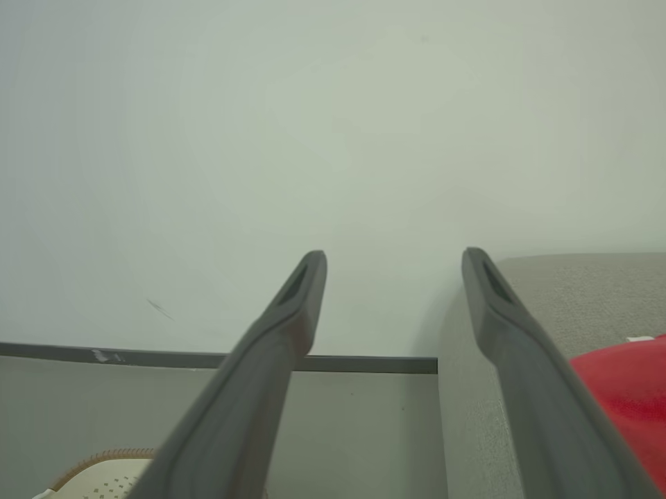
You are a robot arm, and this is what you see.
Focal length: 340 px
Please give distance of pixel column 626, row 308 from pixel column 98, row 335. [cm] Just the number.
Answer:
93.6
From the camera's point of view, is pixel column 427, row 421 or pixel column 23, row 421 farther away?
Answer:
pixel column 23, row 421
What's nearer the camera in this picture, pixel column 98, row 335 or pixel column 46, row 244?
Answer:
pixel column 46, row 244
What's the distance from my viewpoint to pixel column 626, row 308? [cm] Just the number.
Answer:
30.2
What's the range from the camera to pixel column 495, row 21? [cm] Just the number.
Answer:
33.6
Report the point-to-point distance between pixel column 427, row 421 and pixel column 495, row 21. [cm] Just the number.
Answer:
61.4
How far would I have to move to get from pixel column 23, row 421 to pixel column 30, row 341 in a straight line? [cm] Just the number.
Answer:
19.7
How much distance separates the camera from pixel column 30, row 341? [cm] Just the number.
Answer:
85.0
